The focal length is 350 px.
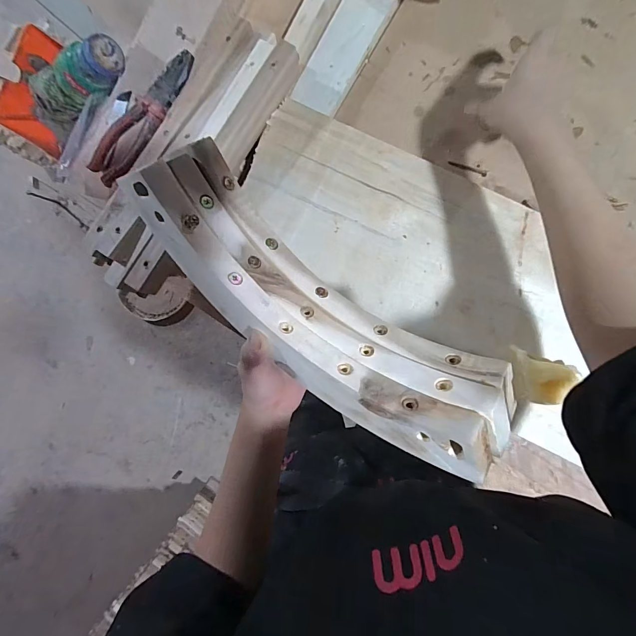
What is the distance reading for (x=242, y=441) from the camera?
0.32 m

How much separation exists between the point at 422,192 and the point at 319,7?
0.840 feet

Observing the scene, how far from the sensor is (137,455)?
1431mm

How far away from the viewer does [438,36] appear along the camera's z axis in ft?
1.39

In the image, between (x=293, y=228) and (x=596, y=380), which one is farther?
(x=293, y=228)

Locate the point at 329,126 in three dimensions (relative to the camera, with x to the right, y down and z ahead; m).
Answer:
(0.014, -0.234, 0.427)

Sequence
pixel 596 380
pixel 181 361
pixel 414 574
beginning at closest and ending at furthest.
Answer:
1. pixel 414 574
2. pixel 596 380
3. pixel 181 361

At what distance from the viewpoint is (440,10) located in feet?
1.38

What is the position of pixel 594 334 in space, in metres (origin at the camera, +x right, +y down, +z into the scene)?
(0.210, 0.013, 0.266)

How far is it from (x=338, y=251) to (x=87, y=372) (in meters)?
1.49

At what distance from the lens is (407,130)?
16.86 inches

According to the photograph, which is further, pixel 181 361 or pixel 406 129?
pixel 181 361

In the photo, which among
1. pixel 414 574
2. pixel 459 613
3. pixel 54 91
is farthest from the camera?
pixel 54 91

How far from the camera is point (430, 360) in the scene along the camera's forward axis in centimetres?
22.7

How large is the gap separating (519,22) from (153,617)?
27.42 inches

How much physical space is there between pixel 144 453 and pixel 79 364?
1.538 feet

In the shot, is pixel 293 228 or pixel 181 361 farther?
pixel 181 361

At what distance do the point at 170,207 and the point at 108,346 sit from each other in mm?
1473

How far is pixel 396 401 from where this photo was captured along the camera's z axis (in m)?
0.21

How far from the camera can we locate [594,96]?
0.41 meters

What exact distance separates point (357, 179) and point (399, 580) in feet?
1.26

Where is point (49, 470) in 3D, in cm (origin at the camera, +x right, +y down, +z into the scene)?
(-117.2, 66.4, 153.3)

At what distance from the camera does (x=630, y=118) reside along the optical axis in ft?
1.32
